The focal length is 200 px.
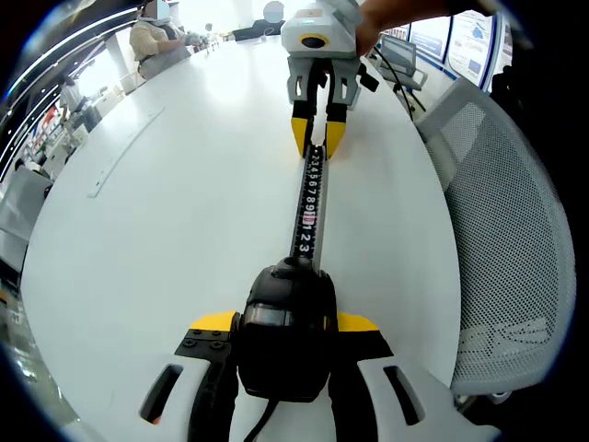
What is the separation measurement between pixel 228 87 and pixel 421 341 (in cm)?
59.1

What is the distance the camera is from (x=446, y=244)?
7.15 inches

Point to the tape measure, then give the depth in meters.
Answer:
(288,341), 0.067 meters

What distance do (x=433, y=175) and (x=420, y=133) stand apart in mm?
128

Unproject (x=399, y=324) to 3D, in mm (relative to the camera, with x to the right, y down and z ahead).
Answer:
(106, 96, 148)

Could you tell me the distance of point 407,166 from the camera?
0.236 meters

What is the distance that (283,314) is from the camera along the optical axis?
0.226ft

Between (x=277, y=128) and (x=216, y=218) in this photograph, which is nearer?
(x=216, y=218)

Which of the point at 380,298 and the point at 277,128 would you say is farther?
the point at 277,128

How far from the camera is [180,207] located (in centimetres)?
20.8

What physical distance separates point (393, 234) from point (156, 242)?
0.870ft

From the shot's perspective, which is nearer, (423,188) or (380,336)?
(380,336)

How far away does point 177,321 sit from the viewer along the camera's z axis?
0.476 ft

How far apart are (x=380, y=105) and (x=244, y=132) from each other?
286 millimetres

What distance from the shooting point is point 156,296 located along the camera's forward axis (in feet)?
0.512

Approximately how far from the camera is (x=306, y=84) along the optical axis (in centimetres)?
18.4

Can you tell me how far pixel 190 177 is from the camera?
0.759ft

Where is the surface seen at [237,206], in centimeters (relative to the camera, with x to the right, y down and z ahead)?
(-5.7, -1.9, 20.5)
